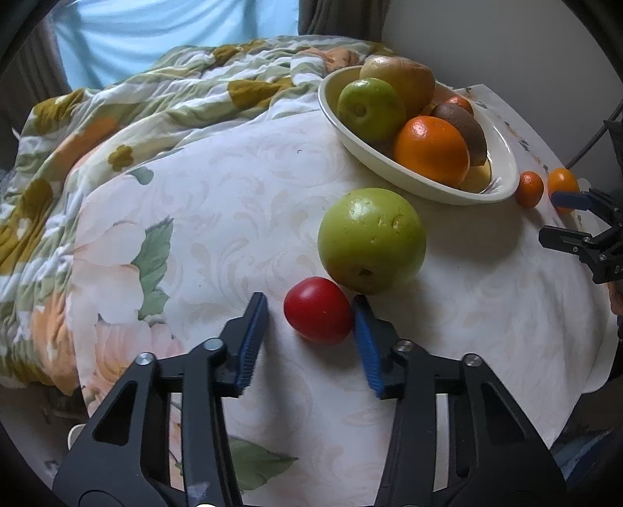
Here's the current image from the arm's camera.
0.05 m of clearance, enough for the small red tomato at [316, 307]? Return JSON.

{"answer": true}

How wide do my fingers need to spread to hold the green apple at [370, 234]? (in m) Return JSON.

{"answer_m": 0.050}

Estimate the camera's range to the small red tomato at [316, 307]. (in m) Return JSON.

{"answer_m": 0.103}

